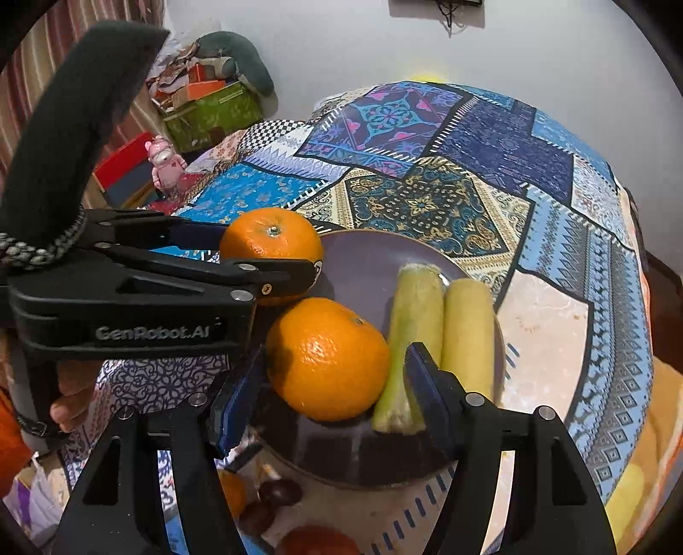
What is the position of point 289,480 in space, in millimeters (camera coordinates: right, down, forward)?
(-26, 115, 122)

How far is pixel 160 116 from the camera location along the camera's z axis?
3.562 feet

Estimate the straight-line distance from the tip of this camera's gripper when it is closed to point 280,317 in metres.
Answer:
0.036

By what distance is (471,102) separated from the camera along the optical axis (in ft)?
1.128

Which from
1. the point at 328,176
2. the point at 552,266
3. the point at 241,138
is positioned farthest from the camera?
the point at 241,138

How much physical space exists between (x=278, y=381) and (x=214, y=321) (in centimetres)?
6.5

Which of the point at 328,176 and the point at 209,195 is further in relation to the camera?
the point at 209,195

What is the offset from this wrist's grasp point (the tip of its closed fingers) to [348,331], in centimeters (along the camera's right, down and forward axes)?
(0.6, -1.3, -0.4)

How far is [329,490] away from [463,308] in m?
0.141

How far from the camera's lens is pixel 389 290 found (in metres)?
0.199

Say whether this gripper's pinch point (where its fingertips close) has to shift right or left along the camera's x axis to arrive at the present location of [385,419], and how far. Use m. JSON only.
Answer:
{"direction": "right", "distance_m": 0.026}

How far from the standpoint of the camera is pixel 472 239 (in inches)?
9.11

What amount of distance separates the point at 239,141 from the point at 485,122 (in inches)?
31.32

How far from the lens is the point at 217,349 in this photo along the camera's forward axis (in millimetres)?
74

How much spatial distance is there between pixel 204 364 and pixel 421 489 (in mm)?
172

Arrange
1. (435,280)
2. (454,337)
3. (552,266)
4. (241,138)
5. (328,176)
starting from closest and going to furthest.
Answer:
1. (454,337)
2. (435,280)
3. (552,266)
4. (328,176)
5. (241,138)

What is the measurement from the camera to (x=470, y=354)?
0.444 feet

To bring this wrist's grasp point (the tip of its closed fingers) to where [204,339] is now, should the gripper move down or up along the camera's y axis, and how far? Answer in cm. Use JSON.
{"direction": "up", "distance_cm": 2.0}

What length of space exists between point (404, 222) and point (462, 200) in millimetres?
71

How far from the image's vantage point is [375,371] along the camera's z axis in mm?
123

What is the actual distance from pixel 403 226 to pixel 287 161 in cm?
25.0

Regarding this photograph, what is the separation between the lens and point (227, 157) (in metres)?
0.811

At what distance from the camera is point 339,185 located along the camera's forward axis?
1.043ft

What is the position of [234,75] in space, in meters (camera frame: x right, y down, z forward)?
(-0.546, -1.152, 1.049)

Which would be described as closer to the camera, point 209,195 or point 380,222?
point 380,222

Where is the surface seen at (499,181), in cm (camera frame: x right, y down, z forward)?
(20.7, -12.8, 26.4)

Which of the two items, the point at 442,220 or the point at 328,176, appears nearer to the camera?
the point at 442,220
